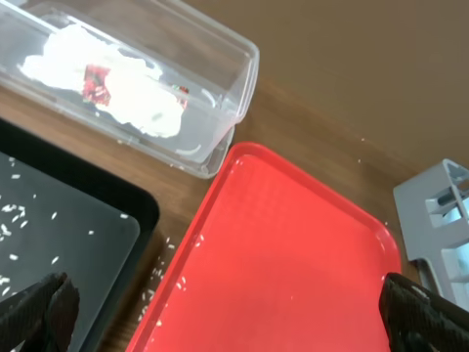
Tool tip moves 100 millimetres along its heading. Still short of the black tray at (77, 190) afterwards?
[1] No
[2] Yes
=> 2
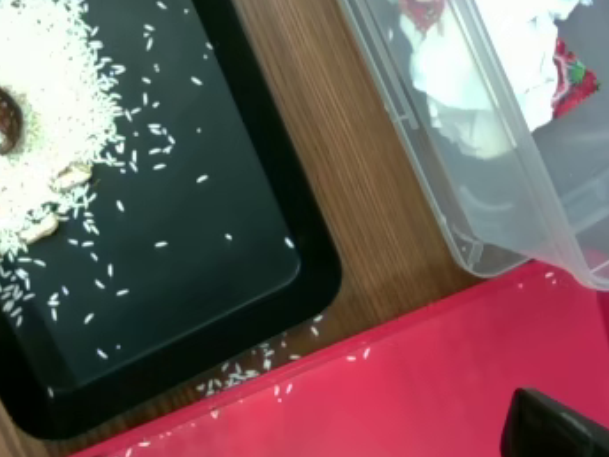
Tool tip moves 100 millimetres along its heading. Still short of the black tray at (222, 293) afterwards?
[1] No
[2] Yes
=> 2
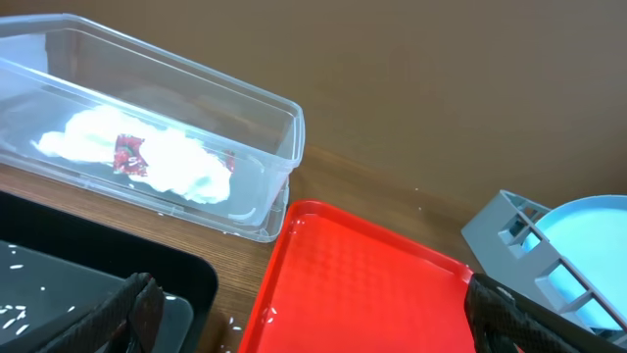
Tool tip moves 65 millimetres along its heading. Still short of the black tray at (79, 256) afterwards?
[1] No
[2] Yes
=> 2
